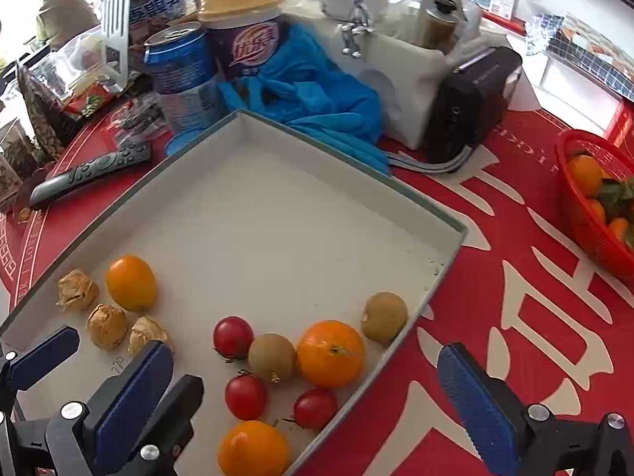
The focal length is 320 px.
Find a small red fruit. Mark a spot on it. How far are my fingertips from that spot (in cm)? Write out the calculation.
Where the fingertips would meet: at (305, 339), depth ≈ 12.9 cm
Small red fruit: at (232, 332), depth ≈ 16.2 cm
Ahead = object depth - fingertip depth = 16.2 - 12.9 = 3.3 cm
Right of the fingertips ≈ -3.8 cm
Down from the fingertips ≈ 0.6 cm
Straight-line distance = √(ahead² + right² + down²) = √(3.3² + (-3.8)² + 0.6²) = 5.1 cm
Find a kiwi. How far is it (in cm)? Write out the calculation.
Position in the image: (384, 312)
Edges: (372, 340), (395, 294)
Apparent span = √((395 - 372)² + (340 - 294)²) = 51 px
True span ≈ 2.8 cm
Distance from the camera = focal length · true span / apparent span = 320 · 2.8 / 51 = 17.6 cm
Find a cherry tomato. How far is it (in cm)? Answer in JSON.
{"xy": [246, 396], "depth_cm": 14.6}
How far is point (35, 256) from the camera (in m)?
0.235
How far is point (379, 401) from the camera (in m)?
0.160
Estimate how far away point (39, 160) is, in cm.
40.0
